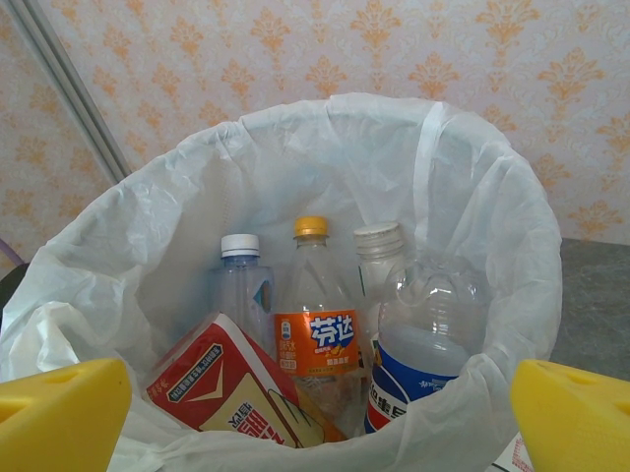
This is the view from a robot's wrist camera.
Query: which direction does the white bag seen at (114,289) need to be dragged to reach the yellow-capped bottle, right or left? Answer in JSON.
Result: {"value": "right"}
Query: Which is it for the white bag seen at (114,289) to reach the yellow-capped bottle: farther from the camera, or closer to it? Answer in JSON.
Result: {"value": "farther"}
